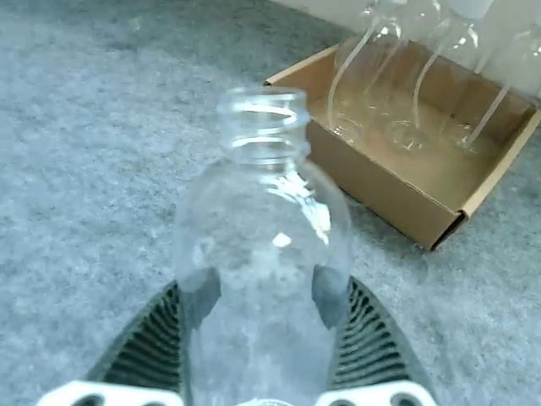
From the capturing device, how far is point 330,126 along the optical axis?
0.998 feet

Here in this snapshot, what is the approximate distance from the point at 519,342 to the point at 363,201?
0.384 ft

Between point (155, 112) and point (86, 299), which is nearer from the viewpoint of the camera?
point (86, 299)

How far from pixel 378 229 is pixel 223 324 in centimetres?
16.2

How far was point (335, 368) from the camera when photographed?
90mm

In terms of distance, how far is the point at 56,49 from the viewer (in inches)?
12.55

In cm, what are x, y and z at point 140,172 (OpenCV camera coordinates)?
(-9.0, -2.0, 24.7)

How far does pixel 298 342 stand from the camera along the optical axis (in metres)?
0.105

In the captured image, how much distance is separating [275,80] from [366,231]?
11.7cm

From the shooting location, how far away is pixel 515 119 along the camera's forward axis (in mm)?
302

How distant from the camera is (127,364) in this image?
0.271ft

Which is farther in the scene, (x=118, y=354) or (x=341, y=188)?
(x=341, y=188)

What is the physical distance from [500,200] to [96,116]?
29.9 cm

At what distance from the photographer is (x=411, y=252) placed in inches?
9.34

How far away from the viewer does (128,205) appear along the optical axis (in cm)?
23.0

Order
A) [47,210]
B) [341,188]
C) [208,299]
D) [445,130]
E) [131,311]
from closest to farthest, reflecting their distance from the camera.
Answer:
[208,299], [131,311], [47,210], [341,188], [445,130]

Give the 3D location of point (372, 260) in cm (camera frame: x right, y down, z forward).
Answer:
(5.6, 3.4, 22.9)
